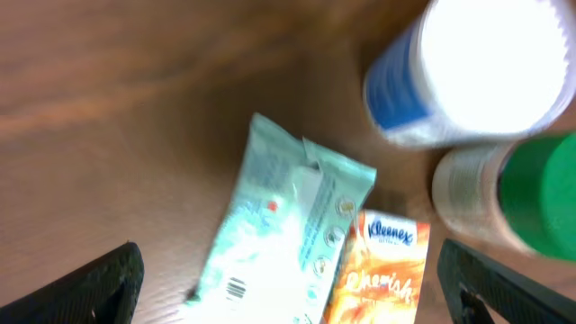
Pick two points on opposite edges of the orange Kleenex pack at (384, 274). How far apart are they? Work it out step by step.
Actual size: about 5.3 cm
Opposite edges: (338, 265), (421, 283)
Size in the image = sqrt((421 - 338)^2 + (283 - 265)^2) = 85 px
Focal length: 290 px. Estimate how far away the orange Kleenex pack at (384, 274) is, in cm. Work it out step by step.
Distance = focal length * actual size / size in the image = 290 * 5.3 / 85 = 18.1 cm
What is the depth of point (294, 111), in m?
0.202
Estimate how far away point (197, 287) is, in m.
0.186
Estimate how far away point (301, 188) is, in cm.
17.6
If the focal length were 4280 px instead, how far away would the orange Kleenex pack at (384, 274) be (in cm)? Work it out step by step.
Distance = focal length * actual size / size in the image = 4280 * 5.3 / 85 = 266.9 cm
